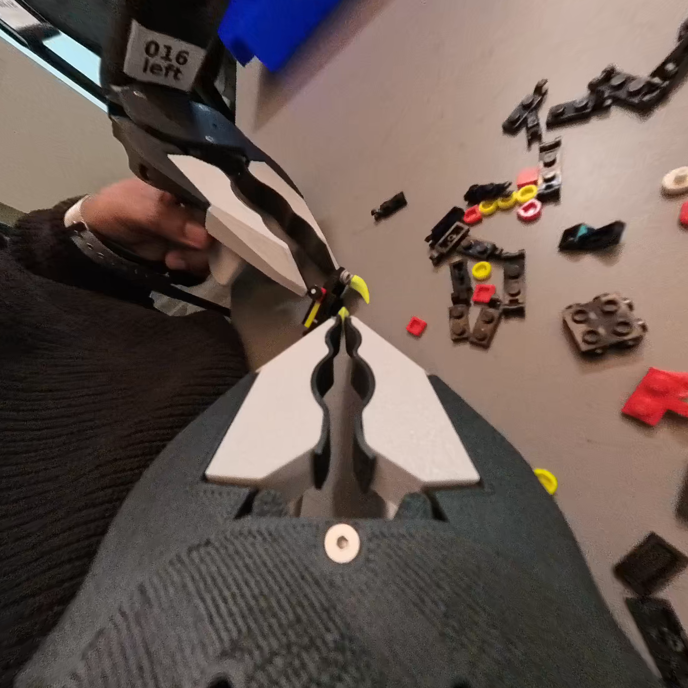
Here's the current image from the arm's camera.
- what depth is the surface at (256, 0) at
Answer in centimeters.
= 29.2
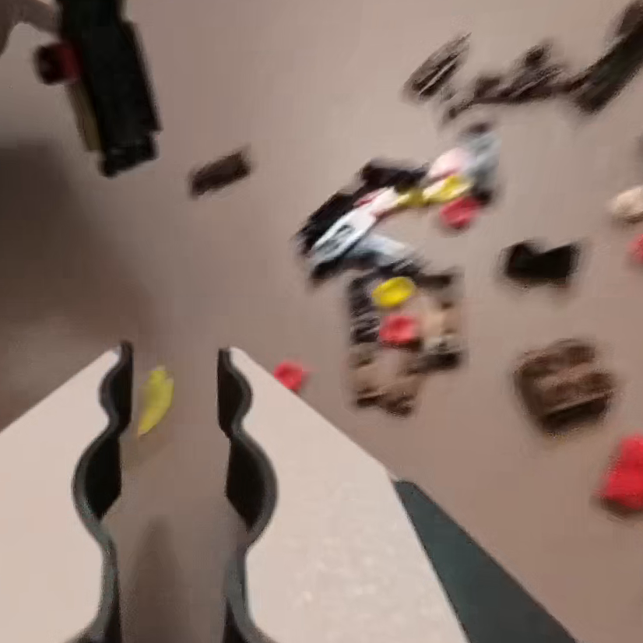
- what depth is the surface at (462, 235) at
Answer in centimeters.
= 20.0
